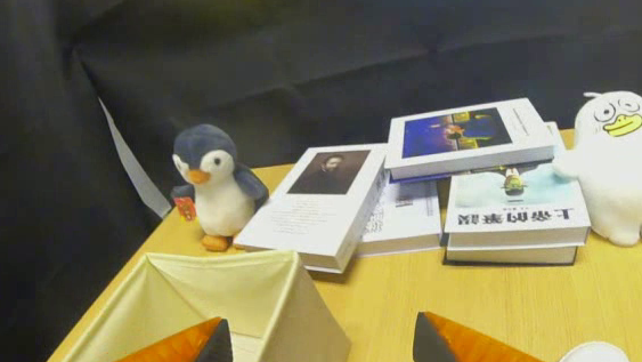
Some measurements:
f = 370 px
Measured from the camera, the beige fabric storage box at x=265, y=345 is 0.224 meters away.
Along the camera's viewing axis, the penguin plush at x=213, y=191 is 0.573 meters out.
The spot at x=317, y=334 lies at roughly 0.307 meters from the camera.
In terms of distance to the camera, between the white duck plush at x=628, y=168 and the spot at x=286, y=239 the larger belongs to the spot at x=286, y=239.
Checking the spot at x=222, y=297 against the spot at x=149, y=38, the one with less depth is the spot at x=222, y=297.
